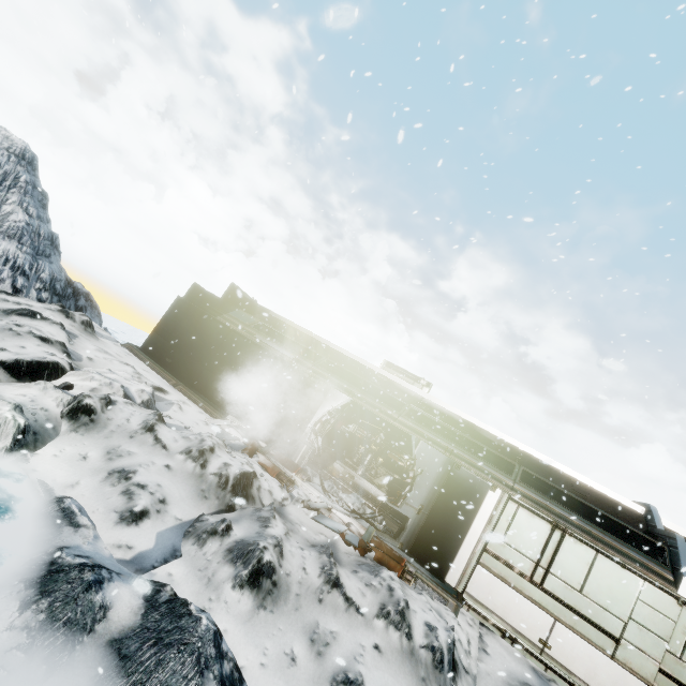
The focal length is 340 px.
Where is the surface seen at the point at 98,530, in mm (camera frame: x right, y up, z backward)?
(-3671, -2803, -5141)

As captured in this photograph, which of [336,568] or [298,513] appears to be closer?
[336,568]

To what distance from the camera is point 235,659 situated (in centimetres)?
424

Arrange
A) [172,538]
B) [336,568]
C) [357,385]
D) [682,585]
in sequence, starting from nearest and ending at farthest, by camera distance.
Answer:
[172,538], [336,568], [682,585], [357,385]

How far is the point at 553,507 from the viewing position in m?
8.89

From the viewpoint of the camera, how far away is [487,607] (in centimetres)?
815

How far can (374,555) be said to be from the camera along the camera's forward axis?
7.82 m

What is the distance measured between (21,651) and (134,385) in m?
6.54

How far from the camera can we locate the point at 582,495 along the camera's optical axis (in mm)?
10234

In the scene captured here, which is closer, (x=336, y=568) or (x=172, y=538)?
(x=172, y=538)

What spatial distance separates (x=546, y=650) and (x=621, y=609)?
1.85 meters

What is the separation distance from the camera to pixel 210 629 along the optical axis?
3945mm

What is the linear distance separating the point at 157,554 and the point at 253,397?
6940 millimetres

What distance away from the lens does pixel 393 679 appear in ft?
16.6

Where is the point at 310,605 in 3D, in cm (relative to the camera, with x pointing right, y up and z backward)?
(-52, -420, -550)

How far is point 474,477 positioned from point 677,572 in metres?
4.58

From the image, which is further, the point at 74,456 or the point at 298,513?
the point at 298,513

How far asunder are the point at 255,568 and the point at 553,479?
371 inches

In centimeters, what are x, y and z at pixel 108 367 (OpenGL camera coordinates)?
(-703, -72, -1030)

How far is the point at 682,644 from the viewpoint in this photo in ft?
23.0

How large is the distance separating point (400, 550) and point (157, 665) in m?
6.67

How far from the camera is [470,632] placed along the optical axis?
746cm

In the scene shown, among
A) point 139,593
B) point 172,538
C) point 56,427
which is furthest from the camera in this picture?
point 56,427
